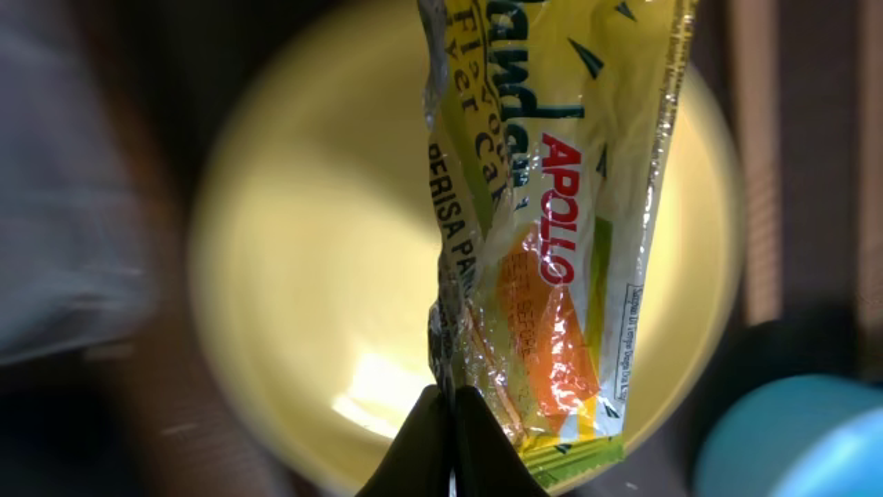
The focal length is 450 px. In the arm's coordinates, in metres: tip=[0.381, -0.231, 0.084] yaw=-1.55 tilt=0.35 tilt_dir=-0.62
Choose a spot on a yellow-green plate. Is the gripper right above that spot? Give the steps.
Yellow-green plate: pixel (313, 250)
Going straight down, the gripper lands at: (395, 292)
Error right in the image: about -0.032 m
Error up in the image: about 0.019 m
Image right, in the arm's axes = (cos(yaw), sin(yaw)) = (cos(-1.55), sin(-1.55)) = (0.021, -1.000)
Image up, in the arm's axes = (-sin(yaw), cos(yaw)) = (1.000, 0.021)
Move = error right * image right + error up * image up = -0.032 * (0.021, -1.000) + 0.019 * (1.000, 0.021) = (0.018, 0.032) m
Goal = tip + move = (0.381, -0.231) + (0.018, 0.032) = (0.399, -0.199) m
Length of the move = sqrt(0.018^2 + 0.032^2) = 0.037 m
Lined up (within 0.02 m)? 0.037 >= 0.02, so no
